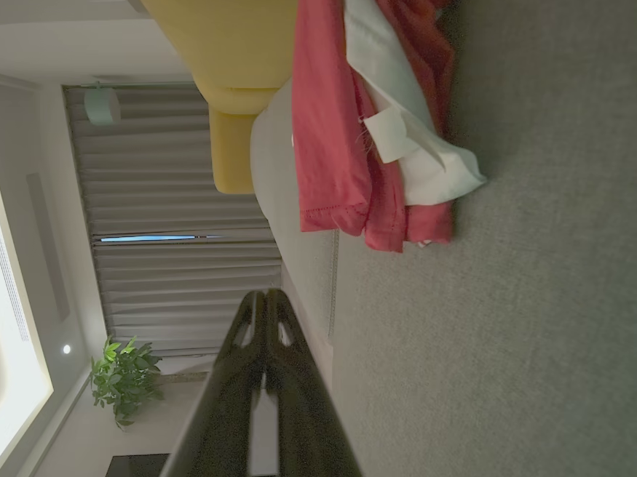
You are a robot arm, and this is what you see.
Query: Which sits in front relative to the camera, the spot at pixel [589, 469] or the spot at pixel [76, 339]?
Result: The spot at pixel [589, 469].
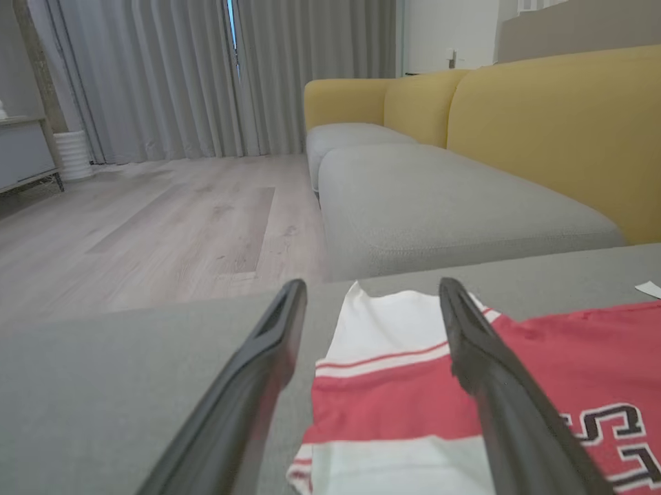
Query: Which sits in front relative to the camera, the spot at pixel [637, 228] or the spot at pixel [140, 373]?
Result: The spot at pixel [140, 373].
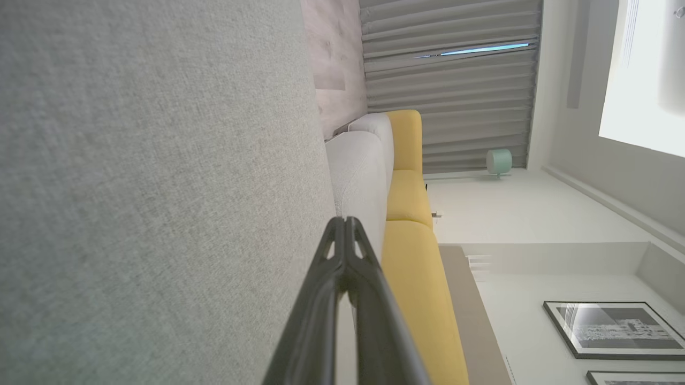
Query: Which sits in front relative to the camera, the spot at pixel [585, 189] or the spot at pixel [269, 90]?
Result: The spot at pixel [269, 90].
